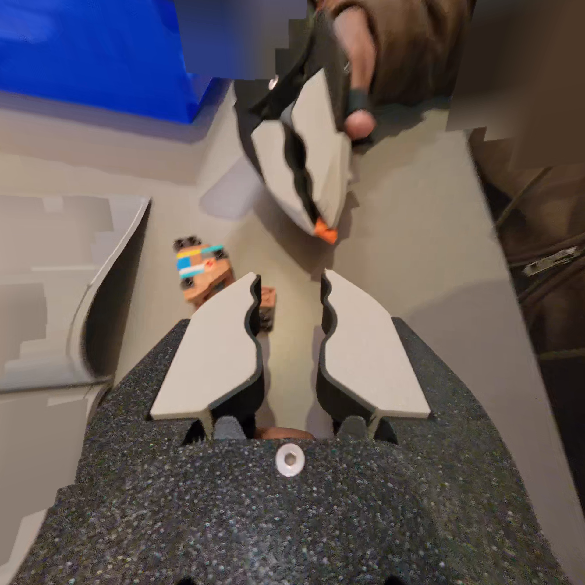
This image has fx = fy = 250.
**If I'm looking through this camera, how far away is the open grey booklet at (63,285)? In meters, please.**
0.156 meters

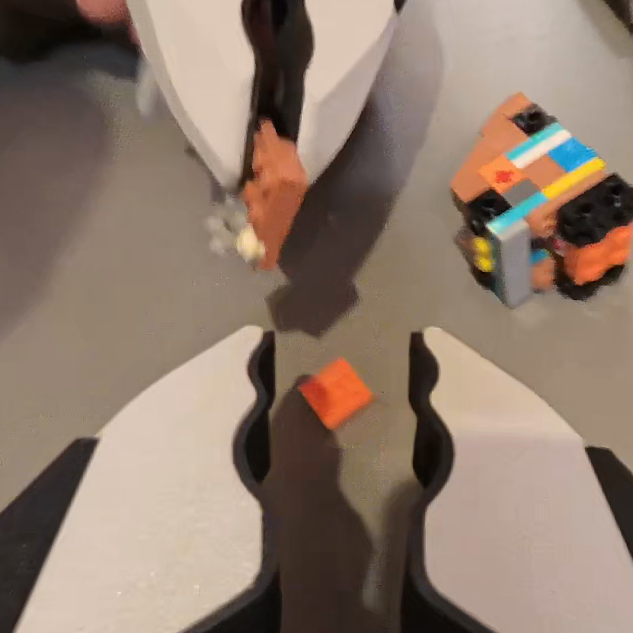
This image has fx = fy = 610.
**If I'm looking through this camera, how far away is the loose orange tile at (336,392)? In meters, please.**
0.177 meters

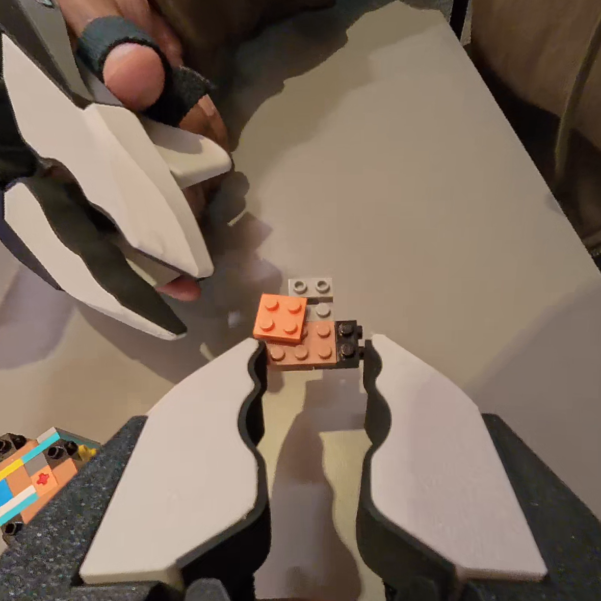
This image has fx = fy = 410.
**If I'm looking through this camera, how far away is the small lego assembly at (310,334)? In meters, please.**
0.143 meters

